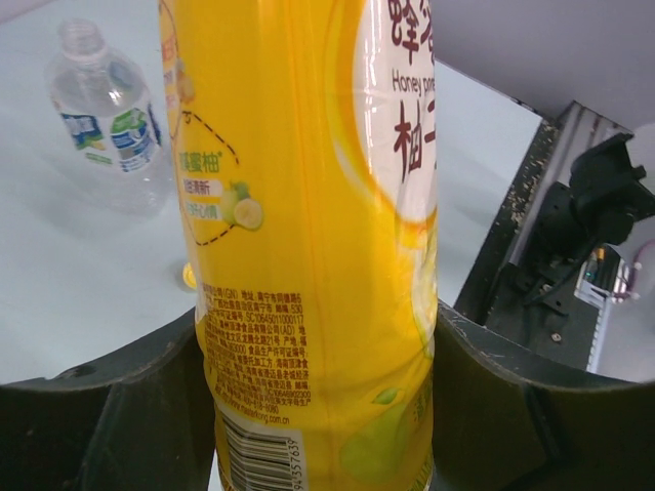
Which of pixel x=343, y=93 and pixel x=551, y=22 is at the greater distance from the camera?
pixel x=551, y=22
What depth would a depth sensor at the camera report for pixel x=277, y=437? Give it in centimetres.
8.5 cm
Could you tell me how far apart pixel x=385, y=460 and pixel x=551, y=22 really are? Give it in centimetres.
73.7 cm
